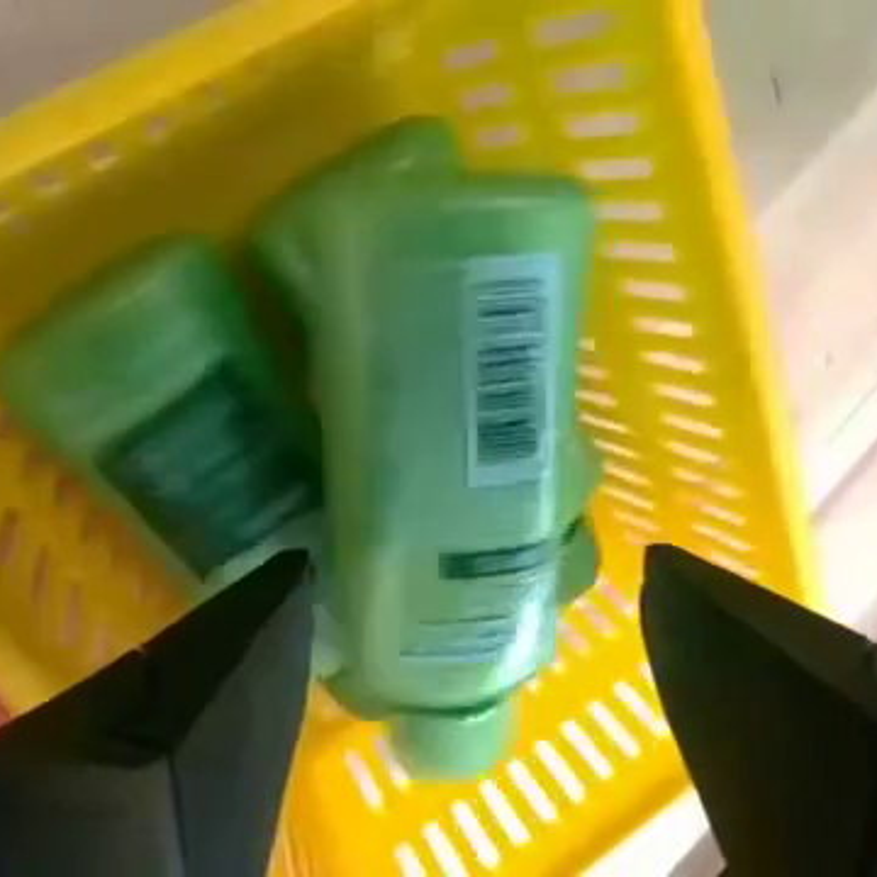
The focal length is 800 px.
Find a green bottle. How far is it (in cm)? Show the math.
Pixel: (137, 378)
Endpoints: (78, 472), (275, 374)
Size in the image = √((275 − 78)² + (472 − 374)²) = 220 px
Actual size ≈ 3.1 cm
Distance from the camera = focal length × actual size / size in the image = 800 × 3.1 / 220 = 11.3 cm
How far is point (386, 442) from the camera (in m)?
0.110
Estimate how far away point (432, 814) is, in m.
0.157
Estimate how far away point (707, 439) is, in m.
0.131
